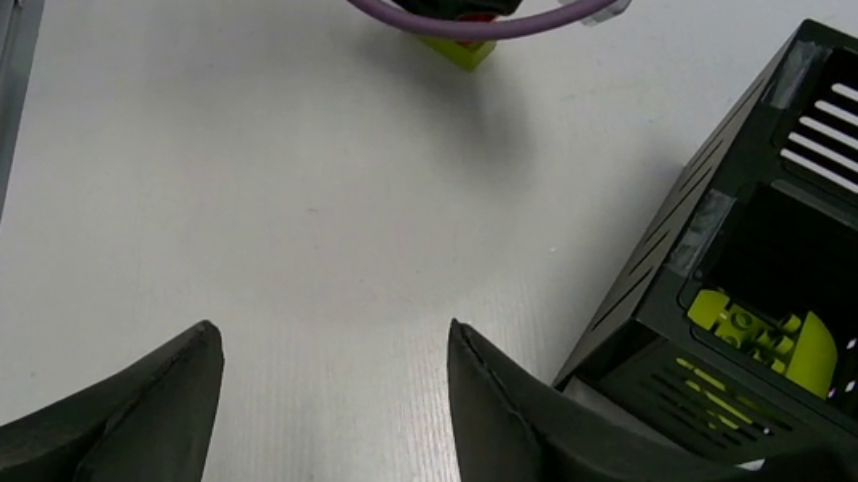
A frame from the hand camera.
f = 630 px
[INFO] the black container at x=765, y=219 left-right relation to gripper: Right.
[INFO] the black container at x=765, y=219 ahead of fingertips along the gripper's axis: 0.11 m.
